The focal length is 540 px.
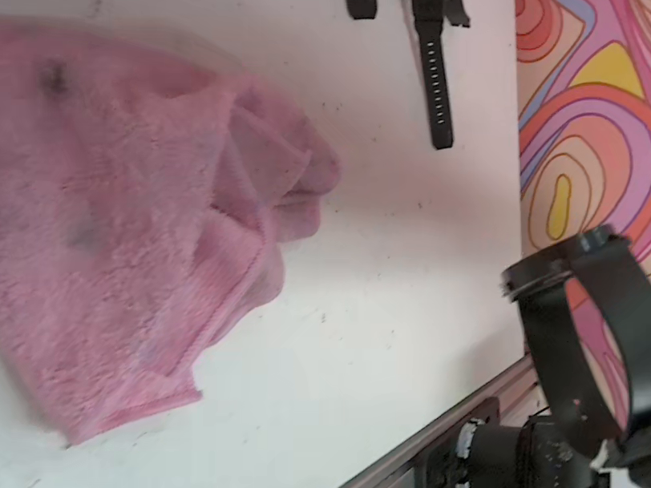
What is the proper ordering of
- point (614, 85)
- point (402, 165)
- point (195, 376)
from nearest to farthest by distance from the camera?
point (195, 376), point (402, 165), point (614, 85)

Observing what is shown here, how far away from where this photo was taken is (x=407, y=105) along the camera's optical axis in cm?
46.1

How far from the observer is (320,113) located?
0.364 m

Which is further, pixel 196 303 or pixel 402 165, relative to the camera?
pixel 402 165

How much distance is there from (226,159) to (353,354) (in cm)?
19.6

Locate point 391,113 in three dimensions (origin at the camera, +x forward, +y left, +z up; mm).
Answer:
(439, -55, 99)

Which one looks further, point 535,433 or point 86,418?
point 535,433

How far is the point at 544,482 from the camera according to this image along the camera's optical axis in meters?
0.432

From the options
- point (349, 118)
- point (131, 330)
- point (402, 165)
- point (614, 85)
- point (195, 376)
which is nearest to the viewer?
point (131, 330)

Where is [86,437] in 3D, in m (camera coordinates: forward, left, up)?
(0.243, 0.083, -0.068)

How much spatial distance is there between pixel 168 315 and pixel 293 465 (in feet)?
0.483

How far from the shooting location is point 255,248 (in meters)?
0.242

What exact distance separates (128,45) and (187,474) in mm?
178

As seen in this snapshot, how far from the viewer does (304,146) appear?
0.296m

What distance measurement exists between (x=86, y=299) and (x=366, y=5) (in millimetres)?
262

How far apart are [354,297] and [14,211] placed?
20.7 cm

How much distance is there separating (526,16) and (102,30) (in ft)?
2.325

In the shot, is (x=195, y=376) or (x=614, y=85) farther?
(x=614, y=85)

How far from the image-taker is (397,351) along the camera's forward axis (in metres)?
0.435

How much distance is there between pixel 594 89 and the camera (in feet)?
2.368

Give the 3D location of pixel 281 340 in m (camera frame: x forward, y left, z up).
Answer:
(0.333, 0.020, -0.052)

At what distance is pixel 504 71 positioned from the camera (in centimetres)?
67.9

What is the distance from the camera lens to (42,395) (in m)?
0.235
